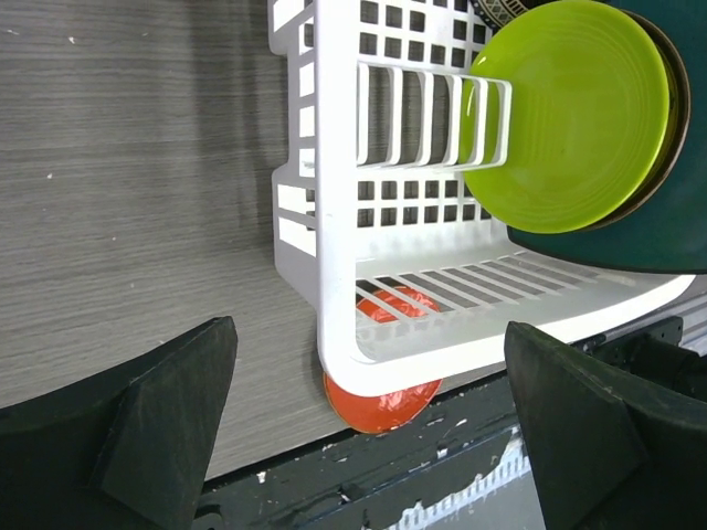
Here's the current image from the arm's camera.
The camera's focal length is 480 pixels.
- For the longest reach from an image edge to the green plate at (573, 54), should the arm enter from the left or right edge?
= left
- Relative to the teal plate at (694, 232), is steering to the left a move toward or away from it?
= away from
